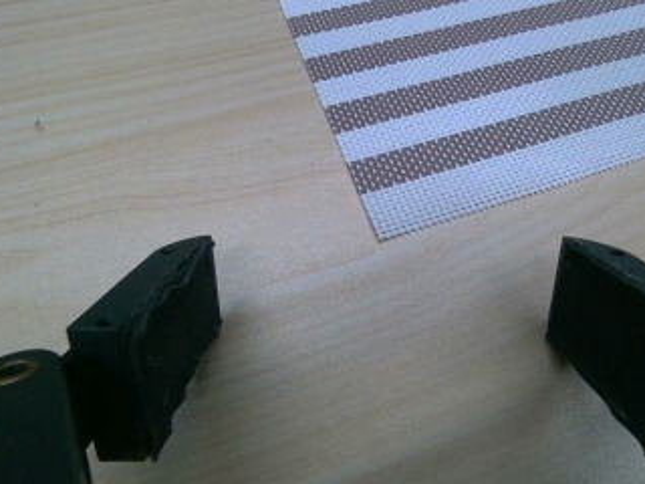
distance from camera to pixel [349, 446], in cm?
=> 9.0 centimetres
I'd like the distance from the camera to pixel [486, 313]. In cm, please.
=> 10.2 centimetres
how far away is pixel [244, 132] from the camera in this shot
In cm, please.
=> 13.2 centimetres
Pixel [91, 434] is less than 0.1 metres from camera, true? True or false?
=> true
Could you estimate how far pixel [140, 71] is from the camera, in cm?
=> 14.7 centimetres
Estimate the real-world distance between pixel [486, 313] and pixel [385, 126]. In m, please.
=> 0.062 metres
